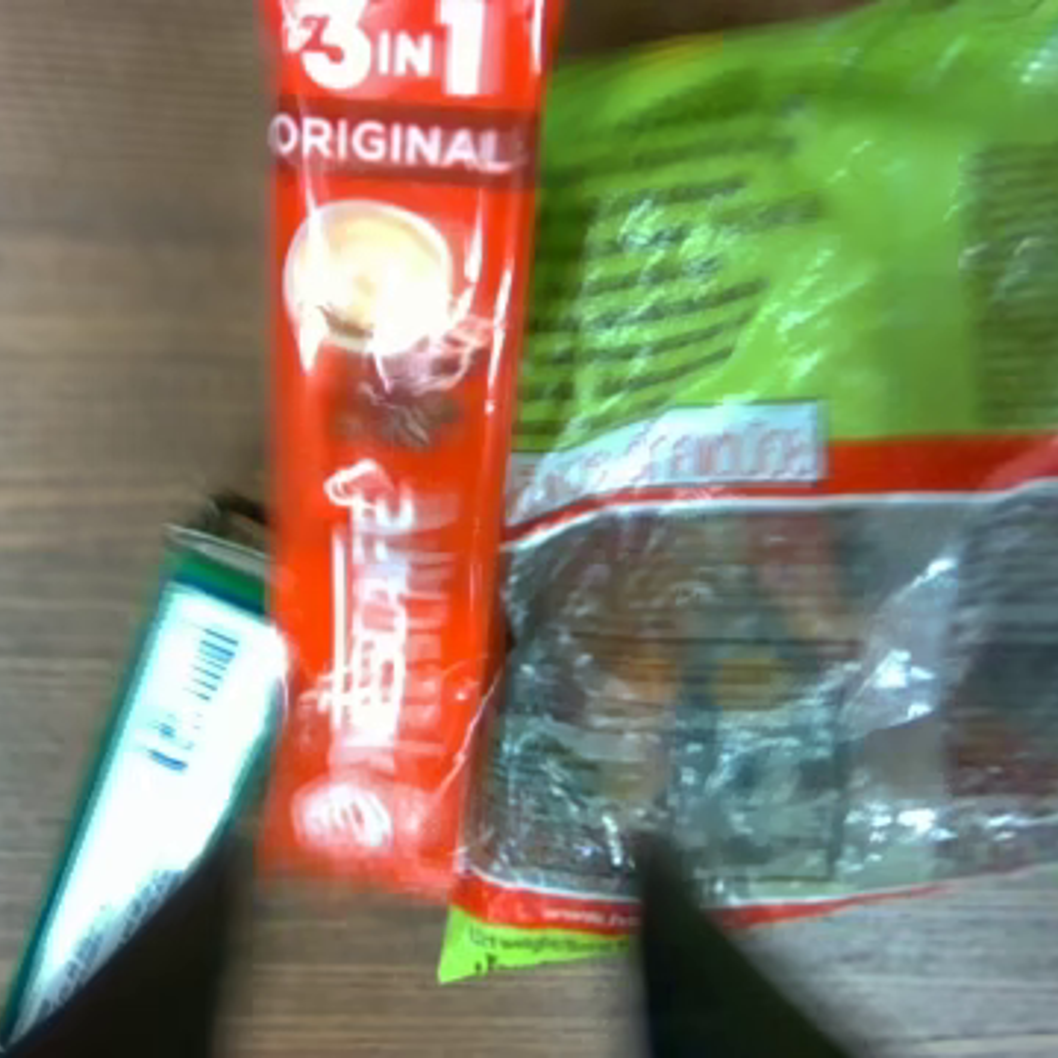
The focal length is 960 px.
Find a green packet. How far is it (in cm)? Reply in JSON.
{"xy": [177, 780], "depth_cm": 14.1}
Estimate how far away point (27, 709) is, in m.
0.171
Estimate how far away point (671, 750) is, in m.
0.148
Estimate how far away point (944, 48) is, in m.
0.131
